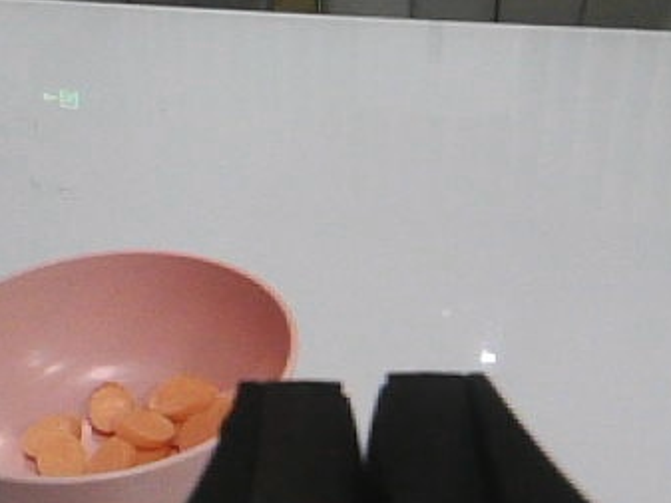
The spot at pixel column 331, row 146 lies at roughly 65.5 centimeters from the camera.
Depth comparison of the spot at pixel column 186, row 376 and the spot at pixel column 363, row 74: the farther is the spot at pixel column 363, row 74.
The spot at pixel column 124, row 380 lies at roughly 41.1 centimeters from the camera.
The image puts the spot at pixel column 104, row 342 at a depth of 41.8 centimeters.
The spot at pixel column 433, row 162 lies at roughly 63.5 centimeters from the camera.
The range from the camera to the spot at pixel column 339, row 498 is 9.6 centimeters.
